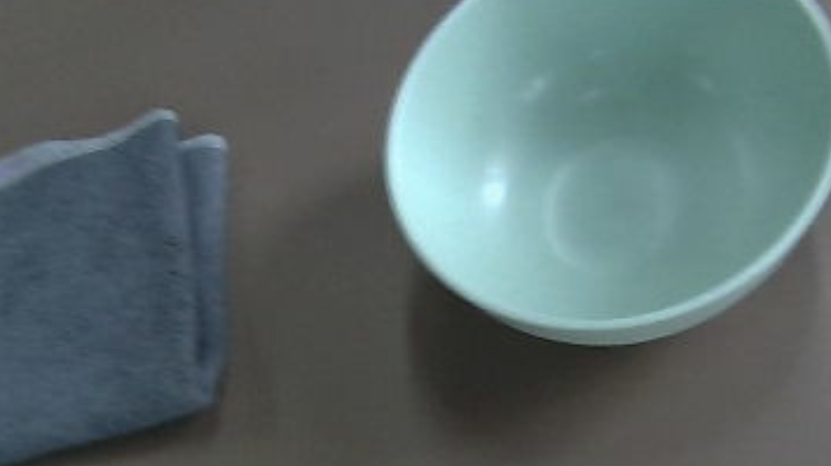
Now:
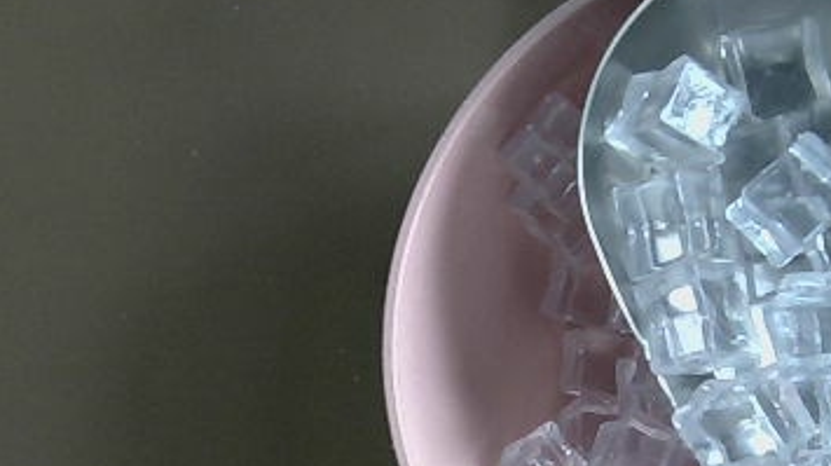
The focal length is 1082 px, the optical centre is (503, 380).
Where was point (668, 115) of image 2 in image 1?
out of view
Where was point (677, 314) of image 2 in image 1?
out of view
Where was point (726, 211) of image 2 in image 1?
out of view
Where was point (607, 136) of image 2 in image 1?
out of view
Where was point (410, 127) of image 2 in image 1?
out of view
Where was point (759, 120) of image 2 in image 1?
out of view
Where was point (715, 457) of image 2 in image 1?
out of view
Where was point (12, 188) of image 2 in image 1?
out of view
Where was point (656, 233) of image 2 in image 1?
out of view
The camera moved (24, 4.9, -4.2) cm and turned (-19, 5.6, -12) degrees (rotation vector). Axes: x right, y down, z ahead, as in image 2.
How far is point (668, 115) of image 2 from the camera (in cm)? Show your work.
In image 1: out of view, so can't triangulate
Depth by eye ≈ 25.7 cm
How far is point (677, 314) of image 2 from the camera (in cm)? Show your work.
In image 1: out of view, so can't triangulate
Depth by eye ≈ 26.1 cm
